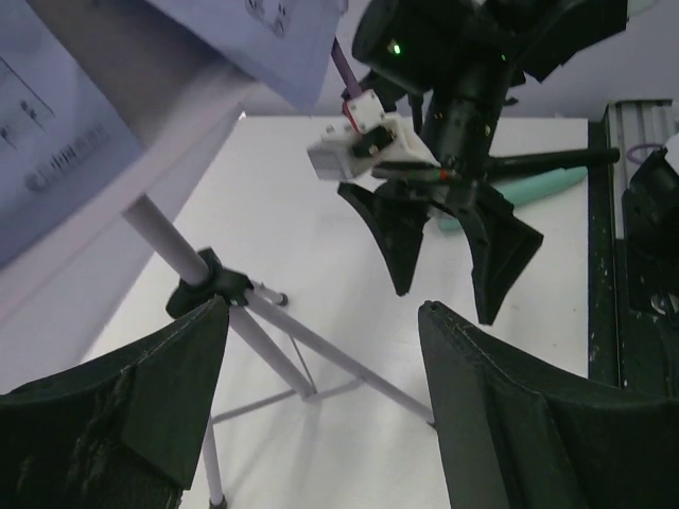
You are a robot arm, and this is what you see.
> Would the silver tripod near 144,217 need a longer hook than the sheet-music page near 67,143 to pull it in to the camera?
yes
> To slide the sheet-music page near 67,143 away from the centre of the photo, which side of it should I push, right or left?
right
